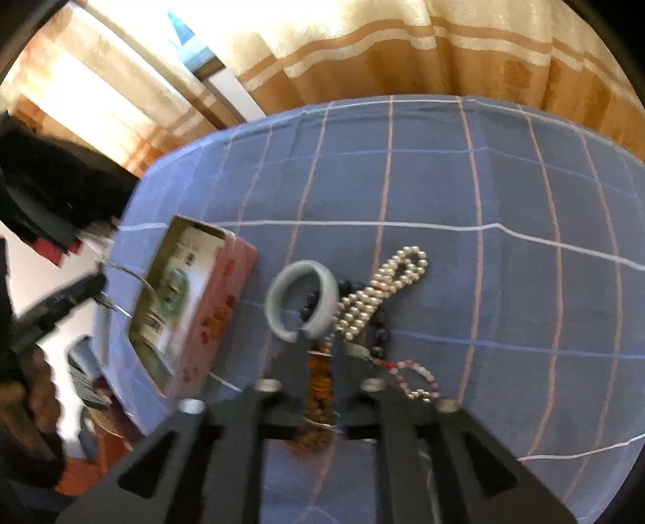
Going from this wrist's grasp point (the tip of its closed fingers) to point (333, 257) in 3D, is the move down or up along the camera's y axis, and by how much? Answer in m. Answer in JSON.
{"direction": "up", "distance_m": 0.052}

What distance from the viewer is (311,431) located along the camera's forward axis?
18.0cm

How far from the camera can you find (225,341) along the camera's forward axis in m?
0.250

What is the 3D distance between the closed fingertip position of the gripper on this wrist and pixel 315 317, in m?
0.056

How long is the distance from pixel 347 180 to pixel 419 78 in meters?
0.516

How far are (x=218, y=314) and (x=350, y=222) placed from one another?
6.41 inches

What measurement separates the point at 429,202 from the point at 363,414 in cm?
19.1

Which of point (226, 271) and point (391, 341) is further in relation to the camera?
point (226, 271)

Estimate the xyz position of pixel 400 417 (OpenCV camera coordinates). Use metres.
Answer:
(0.025, 0.043, 0.062)

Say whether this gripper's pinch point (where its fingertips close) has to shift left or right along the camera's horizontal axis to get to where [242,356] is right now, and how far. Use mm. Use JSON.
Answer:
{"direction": "left", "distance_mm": 76}

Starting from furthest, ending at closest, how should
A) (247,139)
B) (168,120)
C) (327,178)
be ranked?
(168,120)
(247,139)
(327,178)

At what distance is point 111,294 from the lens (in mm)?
438

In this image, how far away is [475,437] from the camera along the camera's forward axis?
50 mm

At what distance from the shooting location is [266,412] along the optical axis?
0.230ft

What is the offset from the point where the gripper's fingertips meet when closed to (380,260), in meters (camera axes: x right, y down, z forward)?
(0.053, -0.048, 0.075)

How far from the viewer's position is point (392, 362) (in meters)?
0.174

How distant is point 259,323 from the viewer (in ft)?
0.781

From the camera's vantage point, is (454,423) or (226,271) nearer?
(454,423)

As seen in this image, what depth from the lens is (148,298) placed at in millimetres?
303

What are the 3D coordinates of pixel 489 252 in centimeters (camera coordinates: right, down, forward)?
(14.0, -1.8, 16.3)

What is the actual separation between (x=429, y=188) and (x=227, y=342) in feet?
0.845

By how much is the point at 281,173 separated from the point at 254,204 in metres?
0.052

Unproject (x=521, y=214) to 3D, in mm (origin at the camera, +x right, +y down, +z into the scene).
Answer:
(182, -54, 157)

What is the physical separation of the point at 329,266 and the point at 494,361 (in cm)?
16.3

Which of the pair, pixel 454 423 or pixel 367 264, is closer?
pixel 454 423

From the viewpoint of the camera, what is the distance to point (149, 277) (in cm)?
29.5

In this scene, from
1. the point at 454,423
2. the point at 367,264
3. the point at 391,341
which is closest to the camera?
the point at 454,423
